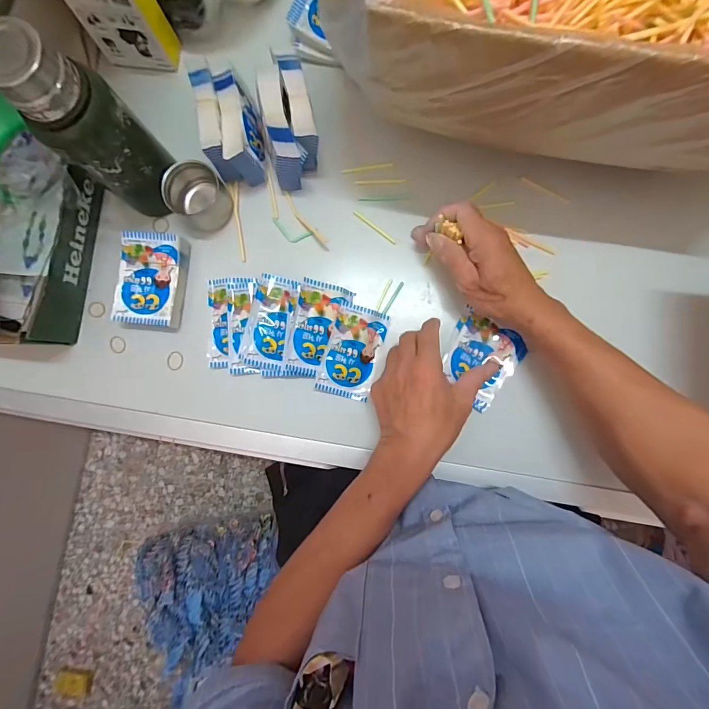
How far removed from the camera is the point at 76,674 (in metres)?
1.088

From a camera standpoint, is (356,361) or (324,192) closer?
(356,361)

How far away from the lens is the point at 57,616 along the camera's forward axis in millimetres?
1110

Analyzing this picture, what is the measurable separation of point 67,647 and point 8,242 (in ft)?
4.008

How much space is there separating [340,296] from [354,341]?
53 millimetres

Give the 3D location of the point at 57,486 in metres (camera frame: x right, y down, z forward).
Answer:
(-0.815, 0.361, 1.065)

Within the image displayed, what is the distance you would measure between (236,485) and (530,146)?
1067 mm

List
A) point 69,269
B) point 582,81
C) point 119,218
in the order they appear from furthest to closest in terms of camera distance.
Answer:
point 119,218, point 69,269, point 582,81

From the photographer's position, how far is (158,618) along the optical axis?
90.5 cm

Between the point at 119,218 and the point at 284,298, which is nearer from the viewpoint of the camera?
the point at 284,298

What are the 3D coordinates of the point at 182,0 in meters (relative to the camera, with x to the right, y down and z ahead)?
(-0.194, -0.399, 0.437)

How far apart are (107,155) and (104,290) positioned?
6.71 inches

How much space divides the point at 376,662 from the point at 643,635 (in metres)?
0.146

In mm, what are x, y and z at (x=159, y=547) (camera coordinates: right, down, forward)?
(-469, 466, 936)

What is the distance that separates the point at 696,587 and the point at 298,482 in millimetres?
434

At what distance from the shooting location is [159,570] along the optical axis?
0.917m

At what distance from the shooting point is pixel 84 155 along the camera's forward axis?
0.353 m

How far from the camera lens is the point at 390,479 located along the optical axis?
0.353m

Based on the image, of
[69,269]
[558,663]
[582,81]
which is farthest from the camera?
[69,269]

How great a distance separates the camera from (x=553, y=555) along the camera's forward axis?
27.0 cm

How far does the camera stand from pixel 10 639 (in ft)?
3.321

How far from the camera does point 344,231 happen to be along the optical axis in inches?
20.08

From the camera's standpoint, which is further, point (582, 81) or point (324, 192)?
point (324, 192)
